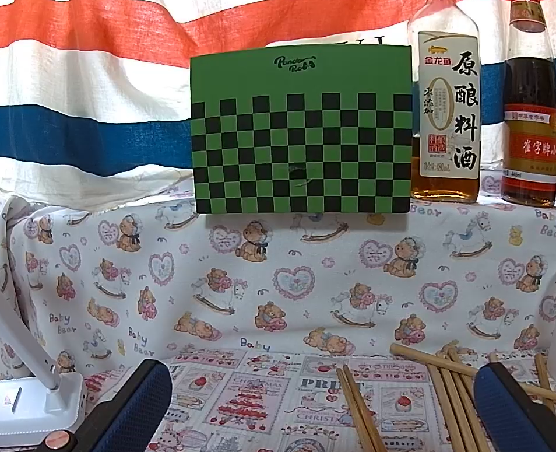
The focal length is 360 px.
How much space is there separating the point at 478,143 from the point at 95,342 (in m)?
0.47

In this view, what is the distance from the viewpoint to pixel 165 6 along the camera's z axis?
32.0 centimetres

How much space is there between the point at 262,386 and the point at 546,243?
0.29m

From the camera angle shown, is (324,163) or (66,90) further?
(66,90)

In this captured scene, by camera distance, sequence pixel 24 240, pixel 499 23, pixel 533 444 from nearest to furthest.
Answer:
pixel 533 444 < pixel 499 23 < pixel 24 240

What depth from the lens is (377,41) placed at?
0.36 metres

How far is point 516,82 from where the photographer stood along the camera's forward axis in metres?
0.28

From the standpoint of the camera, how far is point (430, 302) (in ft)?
0.98

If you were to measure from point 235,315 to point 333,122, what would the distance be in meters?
0.20

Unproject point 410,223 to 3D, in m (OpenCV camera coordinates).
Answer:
(0.110, -0.004, 0.285)

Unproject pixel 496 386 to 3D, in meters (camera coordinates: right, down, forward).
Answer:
(0.058, 0.043, 0.076)

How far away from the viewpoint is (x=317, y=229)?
29.9 centimetres

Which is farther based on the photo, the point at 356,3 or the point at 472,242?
the point at 356,3

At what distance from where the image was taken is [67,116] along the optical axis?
33.2 centimetres

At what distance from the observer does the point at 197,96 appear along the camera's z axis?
269mm

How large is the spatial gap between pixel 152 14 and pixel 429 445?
0.45 metres

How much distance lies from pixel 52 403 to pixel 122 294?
150 mm

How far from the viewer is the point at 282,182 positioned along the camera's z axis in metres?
0.28

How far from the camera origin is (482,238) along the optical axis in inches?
10.89

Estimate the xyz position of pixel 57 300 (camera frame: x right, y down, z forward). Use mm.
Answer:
(-272, 82, 371)

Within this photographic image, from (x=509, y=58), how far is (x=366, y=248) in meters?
0.25

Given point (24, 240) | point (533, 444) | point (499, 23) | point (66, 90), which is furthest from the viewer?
point (24, 240)
